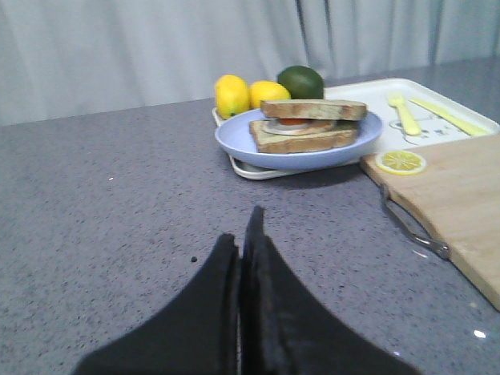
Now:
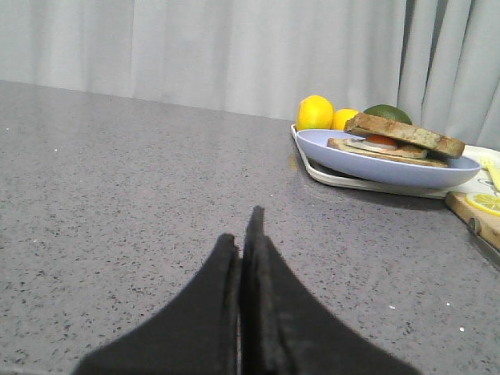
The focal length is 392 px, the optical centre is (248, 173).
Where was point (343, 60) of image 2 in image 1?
[245, 26]
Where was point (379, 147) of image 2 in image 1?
[292, 129]
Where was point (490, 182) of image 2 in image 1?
[400, 123]
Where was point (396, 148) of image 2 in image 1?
[307, 126]
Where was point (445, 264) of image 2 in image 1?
[361, 244]
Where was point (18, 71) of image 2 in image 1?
out of view
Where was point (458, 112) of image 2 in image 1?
[366, 46]
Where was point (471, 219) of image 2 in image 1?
[381, 185]
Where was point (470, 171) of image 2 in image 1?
[373, 138]
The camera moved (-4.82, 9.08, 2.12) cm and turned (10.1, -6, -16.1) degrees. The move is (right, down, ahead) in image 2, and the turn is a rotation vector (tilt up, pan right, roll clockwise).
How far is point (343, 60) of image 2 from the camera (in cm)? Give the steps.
In image 1: (245, 26)
Lens distortion: small
With the camera's turn undone = (245, 26) rotated by (-10.1, 6, 16.1) degrees = (315, 109)
Disparity in y = 109 - 60 = 49 px
Pixels from centre = 109 - 173 = -64 px
Depth = (focal length * move down - pixels from centre * move ahead) / disparity = (392 * 9.08 - (-64) * 2.12) / 49 = (3559.36 - (-135.68)) / 49 = 3695.04 / 49 = 75.4 cm
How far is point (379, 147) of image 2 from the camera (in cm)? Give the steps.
In image 1: (292, 129)
Lens distortion: small
With the camera's turn undone = (292, 129) rotated by (-10.1, 6, 16.1) degrees = (335, 217)
Disparity in y = 217 - 147 = 70 px
Pixels from centre = 217 - 173 = 44 px
Depth = (focal length * move down - pixels from centre * move ahead) / disparity = (392 * 9.08 - 44 * 2.12) / 70 = (3559.36 - 93.28) / 70 = 3466.08 / 70 = 49.5 cm
